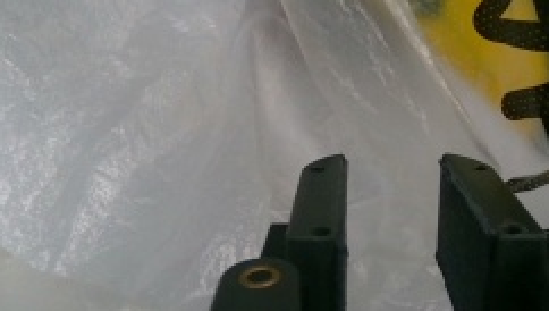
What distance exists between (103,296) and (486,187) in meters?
0.11

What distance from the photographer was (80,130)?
0.17 m

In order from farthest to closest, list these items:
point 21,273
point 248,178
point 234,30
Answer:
point 234,30 → point 248,178 → point 21,273

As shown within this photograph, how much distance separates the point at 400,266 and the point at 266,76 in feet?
0.28

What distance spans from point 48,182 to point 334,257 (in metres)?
0.11

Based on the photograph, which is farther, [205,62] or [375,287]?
[205,62]

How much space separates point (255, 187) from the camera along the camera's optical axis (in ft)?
0.55

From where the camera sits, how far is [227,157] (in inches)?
6.77

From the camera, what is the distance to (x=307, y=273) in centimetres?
7.4

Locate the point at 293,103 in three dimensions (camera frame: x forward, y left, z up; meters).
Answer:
(0.188, -0.008, 0.020)

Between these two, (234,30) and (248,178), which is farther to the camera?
(234,30)

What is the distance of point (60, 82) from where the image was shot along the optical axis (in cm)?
17.4

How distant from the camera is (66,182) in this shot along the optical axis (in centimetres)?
15.8

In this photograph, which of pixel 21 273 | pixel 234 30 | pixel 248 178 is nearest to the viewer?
pixel 21 273

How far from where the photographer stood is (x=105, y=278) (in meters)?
0.15

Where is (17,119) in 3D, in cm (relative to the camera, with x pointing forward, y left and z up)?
(16.5, 7.8, 1.1)

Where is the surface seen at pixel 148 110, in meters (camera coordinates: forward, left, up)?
(0.175, 0.041, 0.015)

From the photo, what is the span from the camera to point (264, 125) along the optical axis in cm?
18.1

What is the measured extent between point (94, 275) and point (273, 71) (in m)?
0.09

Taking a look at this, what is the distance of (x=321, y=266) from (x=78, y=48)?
0.14m

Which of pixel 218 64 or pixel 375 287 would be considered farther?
pixel 218 64

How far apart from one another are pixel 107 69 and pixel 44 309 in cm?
8.1

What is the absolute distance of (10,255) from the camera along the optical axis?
145mm
